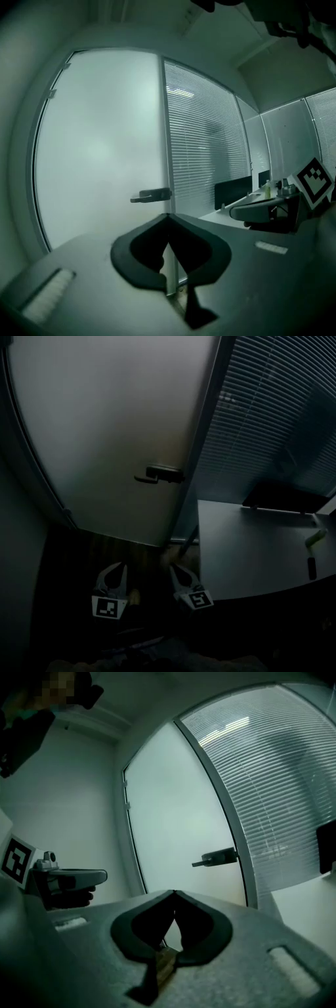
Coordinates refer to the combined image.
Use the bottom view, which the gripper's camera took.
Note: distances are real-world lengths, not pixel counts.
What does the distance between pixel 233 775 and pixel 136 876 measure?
1.150 m

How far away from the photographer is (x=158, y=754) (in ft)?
2.477

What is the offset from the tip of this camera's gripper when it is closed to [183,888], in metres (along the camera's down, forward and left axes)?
(0.297, 0.560, -0.108)

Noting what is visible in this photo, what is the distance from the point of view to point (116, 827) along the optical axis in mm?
1189

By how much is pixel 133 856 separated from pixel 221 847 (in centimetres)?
82.7

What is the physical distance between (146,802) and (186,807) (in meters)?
0.420

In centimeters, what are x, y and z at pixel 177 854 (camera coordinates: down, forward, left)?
(9.9, 68.4, -6.6)

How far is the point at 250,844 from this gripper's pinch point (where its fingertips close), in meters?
0.503

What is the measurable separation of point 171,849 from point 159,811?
1.063 feet

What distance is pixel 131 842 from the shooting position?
100.9 cm

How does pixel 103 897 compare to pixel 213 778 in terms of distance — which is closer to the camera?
pixel 213 778

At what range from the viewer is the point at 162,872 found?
30.90 inches

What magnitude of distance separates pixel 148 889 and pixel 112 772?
1.786 metres

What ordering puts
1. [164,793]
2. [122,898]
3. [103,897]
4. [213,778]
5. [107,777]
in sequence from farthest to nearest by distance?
[107,777] → [122,898] → [103,897] → [164,793] → [213,778]

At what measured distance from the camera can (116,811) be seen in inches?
47.81

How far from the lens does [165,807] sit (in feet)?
2.393

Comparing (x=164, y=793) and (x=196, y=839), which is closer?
(x=196, y=839)

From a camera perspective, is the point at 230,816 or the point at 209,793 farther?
the point at 209,793

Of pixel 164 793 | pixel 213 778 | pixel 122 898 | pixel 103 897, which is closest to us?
pixel 213 778

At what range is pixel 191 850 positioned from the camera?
0.618m

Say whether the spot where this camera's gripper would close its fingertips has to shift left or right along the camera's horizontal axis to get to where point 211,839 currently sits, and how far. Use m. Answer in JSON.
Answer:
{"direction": "right", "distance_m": 0.250}

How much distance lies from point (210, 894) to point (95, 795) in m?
1.623

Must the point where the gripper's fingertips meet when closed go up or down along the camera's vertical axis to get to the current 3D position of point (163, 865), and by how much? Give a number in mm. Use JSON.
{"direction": "down", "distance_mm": 148}

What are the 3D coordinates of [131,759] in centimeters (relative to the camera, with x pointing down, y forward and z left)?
(-101.7, 102.1, 47.7)

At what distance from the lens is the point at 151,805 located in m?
0.826

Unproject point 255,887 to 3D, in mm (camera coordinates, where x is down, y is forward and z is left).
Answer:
(249, 372, -449)

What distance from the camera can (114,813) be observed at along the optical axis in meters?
1.227
